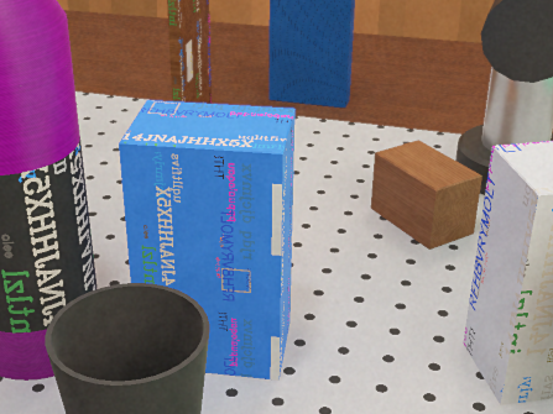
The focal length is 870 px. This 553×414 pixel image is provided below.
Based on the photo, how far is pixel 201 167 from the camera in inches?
20.00

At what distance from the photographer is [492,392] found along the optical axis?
0.575 metres

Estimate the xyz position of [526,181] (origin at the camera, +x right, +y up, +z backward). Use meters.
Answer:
(0.141, 0.015, -0.502)

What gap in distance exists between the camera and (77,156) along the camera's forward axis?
21.09 inches

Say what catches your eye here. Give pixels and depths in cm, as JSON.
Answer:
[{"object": "block", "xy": [426, 193], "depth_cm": 70.6}, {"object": "bottle", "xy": [4, 135], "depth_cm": 48.9}]

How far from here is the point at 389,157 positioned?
74.1 centimetres

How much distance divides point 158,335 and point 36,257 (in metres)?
0.103

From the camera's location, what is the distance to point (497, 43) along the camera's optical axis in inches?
28.97

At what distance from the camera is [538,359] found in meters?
0.551

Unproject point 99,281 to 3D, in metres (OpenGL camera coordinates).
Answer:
(-0.138, -0.058, -0.678)

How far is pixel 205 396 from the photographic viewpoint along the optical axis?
1.864 feet

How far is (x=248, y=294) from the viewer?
549mm
